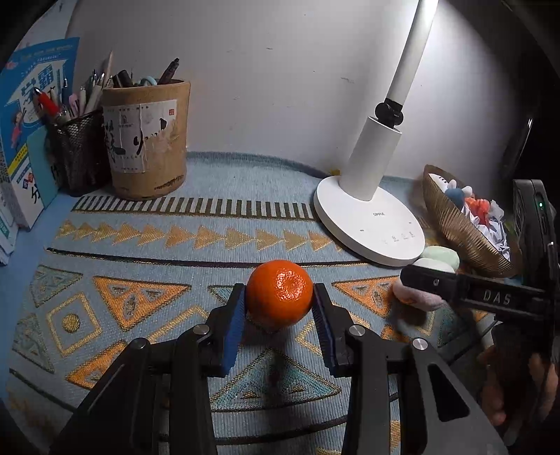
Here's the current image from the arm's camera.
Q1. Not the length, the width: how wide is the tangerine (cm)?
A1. 3.5 centimetres

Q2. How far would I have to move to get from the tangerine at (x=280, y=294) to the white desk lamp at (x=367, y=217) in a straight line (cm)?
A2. 17.4 centimetres

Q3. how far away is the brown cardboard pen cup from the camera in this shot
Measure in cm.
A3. 15.9 centimetres

